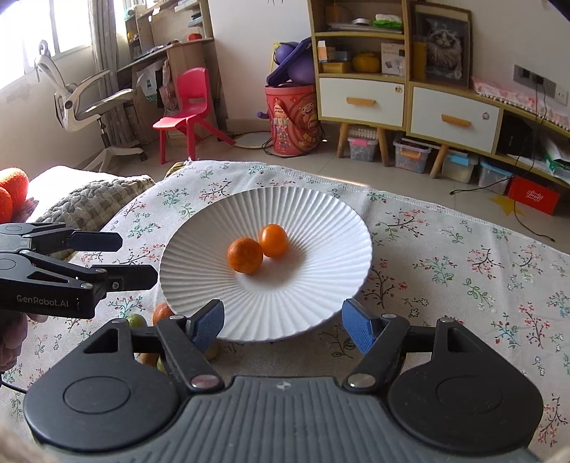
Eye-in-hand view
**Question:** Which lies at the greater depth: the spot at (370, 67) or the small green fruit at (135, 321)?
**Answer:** My answer is the spot at (370, 67).

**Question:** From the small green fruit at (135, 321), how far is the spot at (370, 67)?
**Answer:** Roughly 47.2 inches.

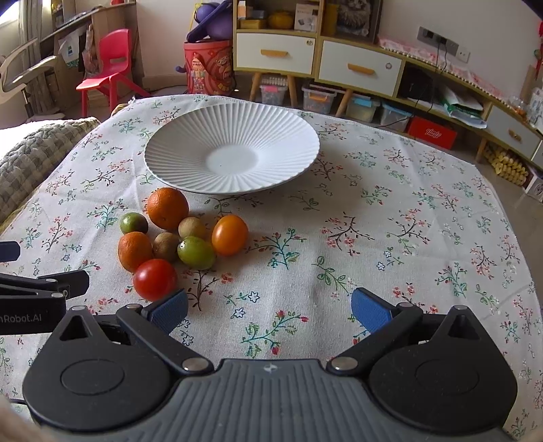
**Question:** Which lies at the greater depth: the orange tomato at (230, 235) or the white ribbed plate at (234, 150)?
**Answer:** My answer is the white ribbed plate.

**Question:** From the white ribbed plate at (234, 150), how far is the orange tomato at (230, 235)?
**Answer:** Roughly 6.2 inches.

